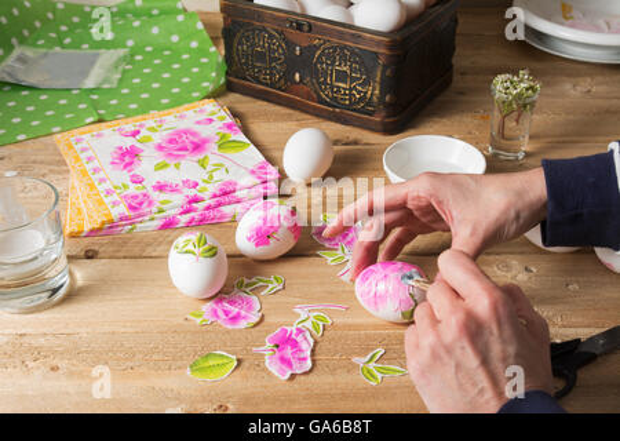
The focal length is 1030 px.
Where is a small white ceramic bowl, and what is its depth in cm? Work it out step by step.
Pixel: (431, 157)
Edge pixels: (383, 159), (482, 156)
Apparent span = √((482 - 383)² + (159 - 156)²) = 99 px
Physical span ≈ 9.5 cm
Depth = focal length · physical span / apparent span = 1030 · 9.5 / 99 = 98.8 cm
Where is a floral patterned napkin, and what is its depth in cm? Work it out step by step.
Pixel: (163, 171)
Edge pixels: (72, 182), (265, 160)
Apparent span = √((265 - 72)² + (182 - 160)²) = 194 px
Physical span ≈ 18.5 cm
Depth = focal length · physical span / apparent span = 1030 · 18.5 / 194 = 98.2 cm
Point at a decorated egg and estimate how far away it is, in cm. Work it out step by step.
Pixel: (389, 291)
Edge pixels: (358, 276), (416, 305)
Apparent span = √((416 - 358)² + (305 - 276)²) = 65 px
Physical span ≈ 5.1 cm
Depth = focal length · physical span / apparent span = 1030 · 5.1 / 65 = 80.8 cm
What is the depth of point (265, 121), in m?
1.074
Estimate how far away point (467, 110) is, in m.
1.095
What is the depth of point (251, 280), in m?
0.865
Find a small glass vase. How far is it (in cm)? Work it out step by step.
Pixel: (510, 127)
Edge pixels: (506, 159), (513, 99)
Apparent span = √((513 - 506)² + (159 - 99)²) = 60 px
Physical span ≈ 5.8 cm
Depth = focal length · physical span / apparent span = 1030 · 5.8 / 60 = 99.6 cm
